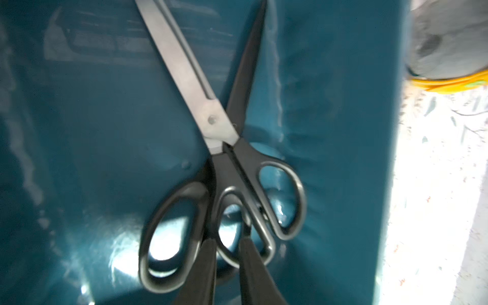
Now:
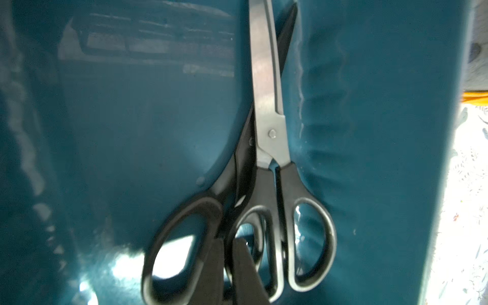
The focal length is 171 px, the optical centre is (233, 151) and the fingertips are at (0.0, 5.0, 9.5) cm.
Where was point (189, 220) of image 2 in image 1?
[179, 204]
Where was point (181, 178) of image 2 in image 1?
[166, 166]
